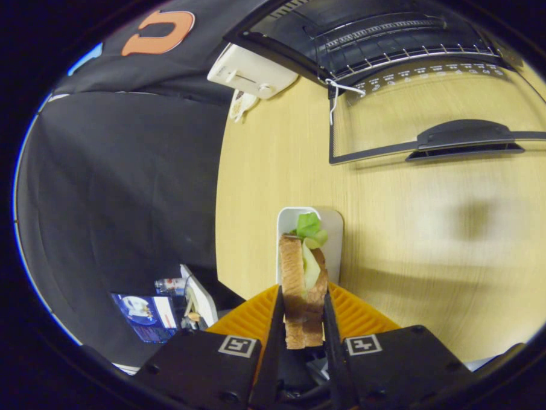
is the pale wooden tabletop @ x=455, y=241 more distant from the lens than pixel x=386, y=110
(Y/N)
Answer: N
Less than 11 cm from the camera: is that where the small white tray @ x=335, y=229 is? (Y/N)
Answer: N
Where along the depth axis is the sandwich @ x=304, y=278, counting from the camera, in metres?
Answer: 0.119 m
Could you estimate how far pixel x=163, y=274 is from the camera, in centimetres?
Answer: 86.7 cm
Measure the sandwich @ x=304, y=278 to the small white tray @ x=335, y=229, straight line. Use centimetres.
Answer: 10.3 cm
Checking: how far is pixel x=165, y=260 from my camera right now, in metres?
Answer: 0.866 m
